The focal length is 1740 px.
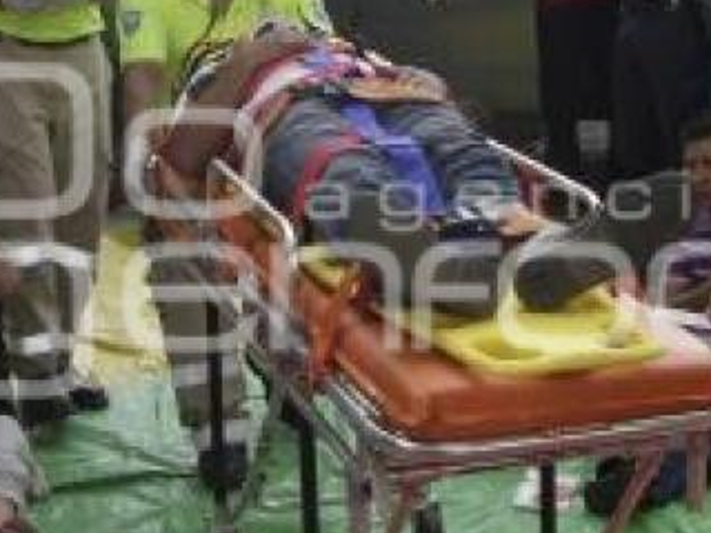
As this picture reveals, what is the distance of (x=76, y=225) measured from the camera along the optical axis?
539 cm

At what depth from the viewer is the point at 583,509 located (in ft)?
14.4

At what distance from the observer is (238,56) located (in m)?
3.71

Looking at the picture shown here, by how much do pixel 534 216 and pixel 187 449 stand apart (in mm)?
2103

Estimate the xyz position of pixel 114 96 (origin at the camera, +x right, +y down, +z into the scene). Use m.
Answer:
(-0.90, -0.64, 6.49)

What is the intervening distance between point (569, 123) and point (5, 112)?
8.87 feet

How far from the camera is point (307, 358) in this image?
9.56ft

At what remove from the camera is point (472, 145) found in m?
3.35

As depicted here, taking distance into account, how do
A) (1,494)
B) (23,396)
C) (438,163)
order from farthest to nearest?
(23,396) > (1,494) > (438,163)

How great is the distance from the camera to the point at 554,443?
8.67 feet

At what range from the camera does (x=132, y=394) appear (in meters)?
5.36

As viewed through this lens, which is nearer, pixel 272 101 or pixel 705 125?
pixel 272 101

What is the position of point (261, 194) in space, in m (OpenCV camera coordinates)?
(-0.19, -0.14, 3.41)

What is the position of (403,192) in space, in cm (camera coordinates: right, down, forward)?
(8, -13, 307)

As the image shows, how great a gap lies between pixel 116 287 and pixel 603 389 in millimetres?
4069

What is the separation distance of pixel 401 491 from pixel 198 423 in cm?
194

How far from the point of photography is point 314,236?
3.13 m

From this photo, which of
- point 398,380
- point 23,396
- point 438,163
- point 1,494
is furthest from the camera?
point 23,396

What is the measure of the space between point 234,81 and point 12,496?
1.20 metres

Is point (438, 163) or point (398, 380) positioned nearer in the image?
point (398, 380)

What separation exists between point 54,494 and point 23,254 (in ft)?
2.63

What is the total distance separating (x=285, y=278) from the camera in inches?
119

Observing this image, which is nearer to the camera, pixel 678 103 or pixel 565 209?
pixel 565 209
